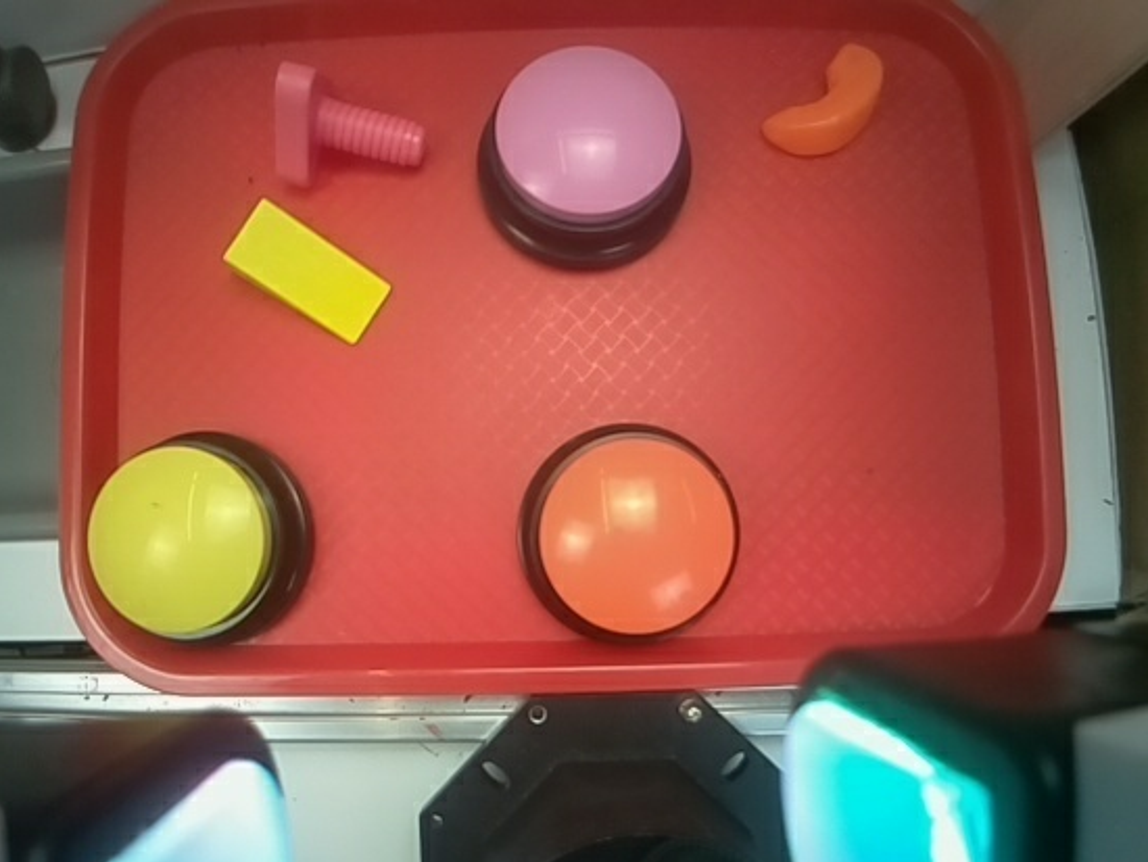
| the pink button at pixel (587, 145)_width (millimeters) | 71 |
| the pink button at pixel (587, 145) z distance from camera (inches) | 9.9 |
